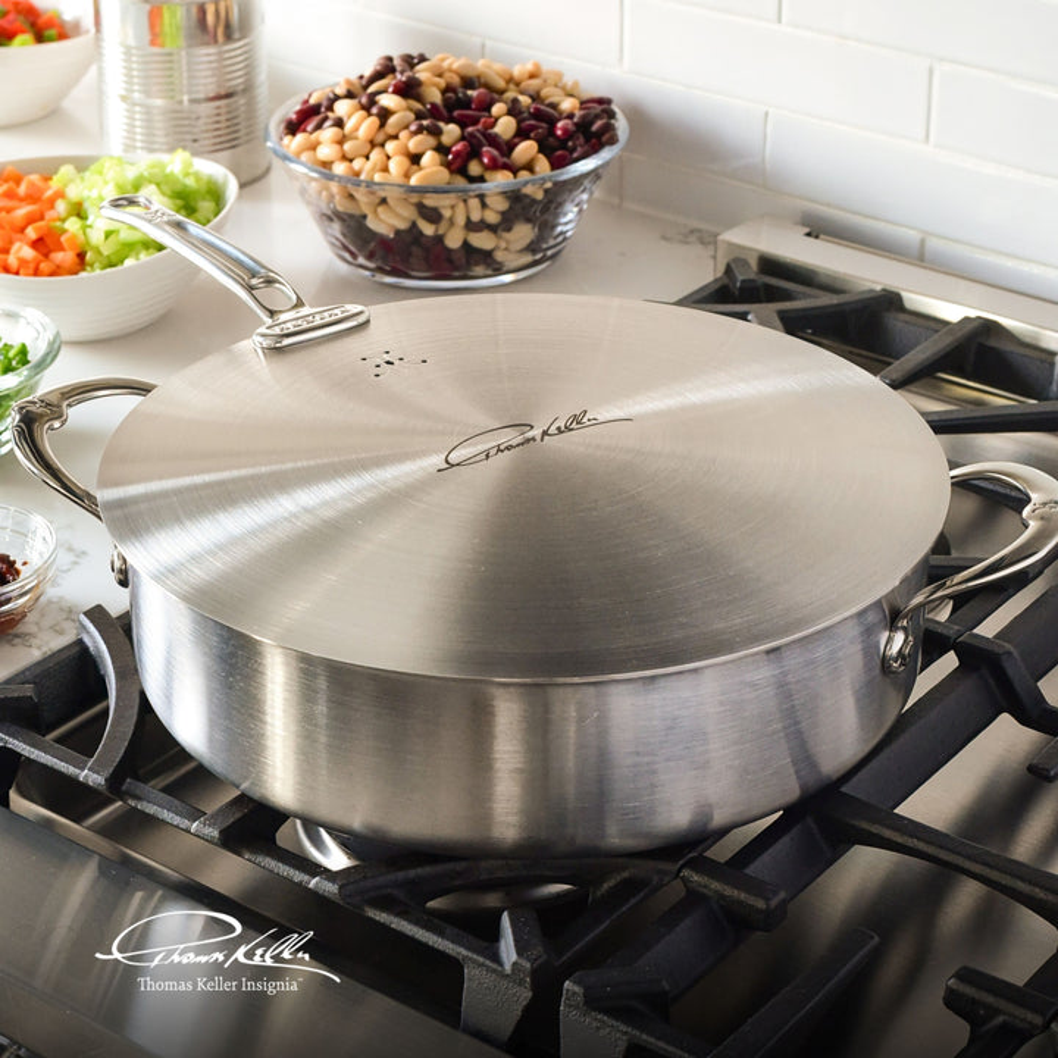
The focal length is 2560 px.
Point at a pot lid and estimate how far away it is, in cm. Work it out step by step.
Position in the image: (528, 487)
Endpoints: (99, 492), (945, 487)
Size in pixels = sqrt((945 - 99)^2 + (492 - 487)^2) = 846 px
True size ≈ 31.5 cm
Distance from the camera = focal length * true size / size in pixels = 2560 * 31.5 / 846 = 95.3 cm
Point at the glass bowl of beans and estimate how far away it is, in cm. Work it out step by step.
Position in the image: (447, 166)
Endpoints: (285, 166), (612, 160)
Size in pixels = sqrt((612 - 285)^2 + (166 - 160)^2) = 327 px
True size ≈ 17.5 cm
Distance from the camera = focal length * true size / size in pixels = 2560 * 17.5 / 327 = 137.0 cm
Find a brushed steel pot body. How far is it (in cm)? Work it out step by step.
Position in the image: (519, 738)
Endpoints: (155, 709), (877, 738)
Size in pixels = sqrt((877 - 155)^2 + (738 - 709)^2) = 723 px
True size ≈ 25.2 cm
Distance from the camera = focal length * true size / size in pixels = 2560 * 25.2 / 723 = 89.2 cm
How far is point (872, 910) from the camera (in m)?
0.99
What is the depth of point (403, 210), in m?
1.36
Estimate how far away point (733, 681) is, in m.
0.88
